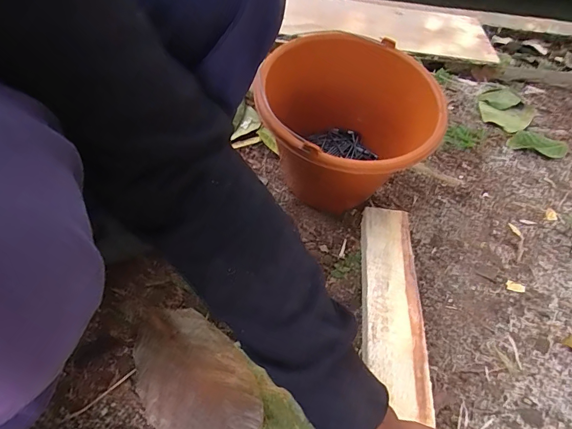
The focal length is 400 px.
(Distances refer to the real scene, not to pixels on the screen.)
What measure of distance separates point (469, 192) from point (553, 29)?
6.713ft

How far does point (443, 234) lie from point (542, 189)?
0.703 feet

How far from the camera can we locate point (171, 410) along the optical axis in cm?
41.4

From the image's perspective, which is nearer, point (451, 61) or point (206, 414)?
point (206, 414)

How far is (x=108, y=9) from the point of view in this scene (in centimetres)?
21.5

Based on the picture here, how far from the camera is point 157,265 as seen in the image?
54.7 centimetres

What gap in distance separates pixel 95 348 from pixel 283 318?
0.32 m

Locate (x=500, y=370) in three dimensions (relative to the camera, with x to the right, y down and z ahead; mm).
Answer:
(253, 184, 466)

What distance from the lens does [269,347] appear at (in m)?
0.28

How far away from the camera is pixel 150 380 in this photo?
1.453 feet

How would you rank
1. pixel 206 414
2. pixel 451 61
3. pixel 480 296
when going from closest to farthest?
1. pixel 206 414
2. pixel 480 296
3. pixel 451 61

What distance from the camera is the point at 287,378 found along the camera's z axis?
0.28 m

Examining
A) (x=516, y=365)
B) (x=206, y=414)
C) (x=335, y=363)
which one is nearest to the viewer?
(x=335, y=363)

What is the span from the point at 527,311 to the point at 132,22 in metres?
0.55

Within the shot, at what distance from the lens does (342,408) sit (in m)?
0.27

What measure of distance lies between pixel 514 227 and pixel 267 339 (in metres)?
0.50

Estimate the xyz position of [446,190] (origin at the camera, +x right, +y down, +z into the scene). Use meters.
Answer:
(0.267, -0.040, 0.660)

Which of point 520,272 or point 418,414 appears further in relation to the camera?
point 520,272

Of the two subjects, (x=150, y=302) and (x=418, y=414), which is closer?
(x=418, y=414)

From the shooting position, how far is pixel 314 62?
65.4 centimetres

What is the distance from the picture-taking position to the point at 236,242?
0.26 m

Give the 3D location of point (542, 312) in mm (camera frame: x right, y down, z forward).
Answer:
(336, 128, 515)

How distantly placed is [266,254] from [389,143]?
1.683ft
